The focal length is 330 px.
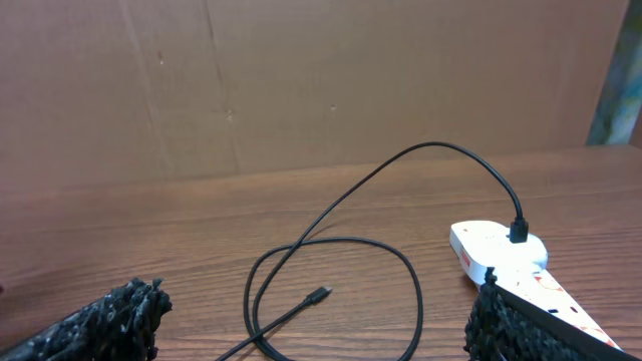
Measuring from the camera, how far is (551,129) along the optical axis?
0.599 metres

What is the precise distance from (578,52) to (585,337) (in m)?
0.660

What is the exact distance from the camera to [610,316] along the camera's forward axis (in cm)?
28.5

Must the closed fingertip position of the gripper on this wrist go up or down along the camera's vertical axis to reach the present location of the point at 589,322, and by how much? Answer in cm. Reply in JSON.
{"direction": "down", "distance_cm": 7.8}

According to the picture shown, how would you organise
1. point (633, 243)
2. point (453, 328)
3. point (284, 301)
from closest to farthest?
1. point (453, 328)
2. point (284, 301)
3. point (633, 243)

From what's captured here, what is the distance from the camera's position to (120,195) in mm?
612

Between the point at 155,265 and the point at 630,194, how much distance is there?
0.656 metres

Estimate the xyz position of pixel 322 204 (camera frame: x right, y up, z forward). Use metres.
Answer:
(0.007, -0.039, 0.508)

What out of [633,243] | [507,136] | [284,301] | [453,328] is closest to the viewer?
[453,328]

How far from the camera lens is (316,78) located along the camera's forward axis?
22.39 inches

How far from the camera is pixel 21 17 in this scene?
0.539 m

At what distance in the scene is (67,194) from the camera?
64.0 centimetres

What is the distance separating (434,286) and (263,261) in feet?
0.650

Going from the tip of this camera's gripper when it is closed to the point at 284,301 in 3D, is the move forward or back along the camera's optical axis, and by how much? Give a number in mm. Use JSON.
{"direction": "forward", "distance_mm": 243}

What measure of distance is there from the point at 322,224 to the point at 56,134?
1.827 ft

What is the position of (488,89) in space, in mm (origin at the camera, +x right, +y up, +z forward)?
(299, 157, 570)

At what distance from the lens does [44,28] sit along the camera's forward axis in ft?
1.787

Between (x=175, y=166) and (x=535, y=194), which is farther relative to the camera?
(x=175, y=166)

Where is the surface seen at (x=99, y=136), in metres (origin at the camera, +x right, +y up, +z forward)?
(-0.421, 0.081, 0.622)

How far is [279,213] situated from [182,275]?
162mm

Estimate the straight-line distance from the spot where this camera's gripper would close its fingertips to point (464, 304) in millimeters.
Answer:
274

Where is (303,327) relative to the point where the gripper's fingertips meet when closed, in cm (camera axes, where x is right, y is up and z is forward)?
(-1.4, -10.6, 21.2)

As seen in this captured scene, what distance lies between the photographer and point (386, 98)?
58.1 centimetres

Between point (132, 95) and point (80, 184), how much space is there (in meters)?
0.236

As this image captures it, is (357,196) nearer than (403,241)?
No

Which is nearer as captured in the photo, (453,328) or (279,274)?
(453,328)

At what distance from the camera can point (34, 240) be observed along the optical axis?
493 millimetres
